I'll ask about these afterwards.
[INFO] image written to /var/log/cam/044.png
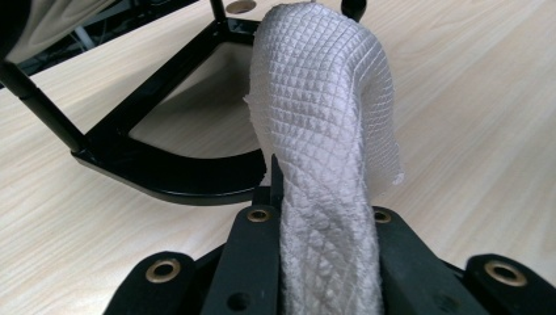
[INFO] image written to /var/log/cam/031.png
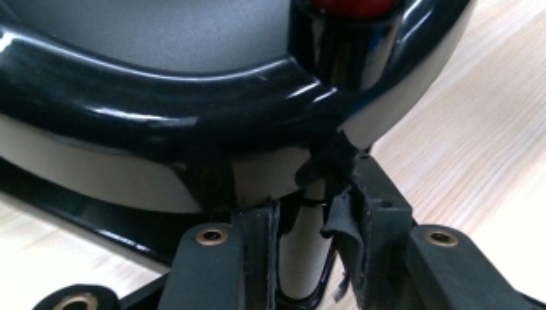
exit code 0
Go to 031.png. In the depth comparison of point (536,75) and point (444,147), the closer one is point (444,147).
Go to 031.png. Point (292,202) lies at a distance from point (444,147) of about 14 cm.
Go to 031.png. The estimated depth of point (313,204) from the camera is 8 cm.
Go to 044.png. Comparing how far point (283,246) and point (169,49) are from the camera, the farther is point (169,49).
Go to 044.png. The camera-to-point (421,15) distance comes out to 37 cm.
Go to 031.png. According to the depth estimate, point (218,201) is 7 cm from the camera.
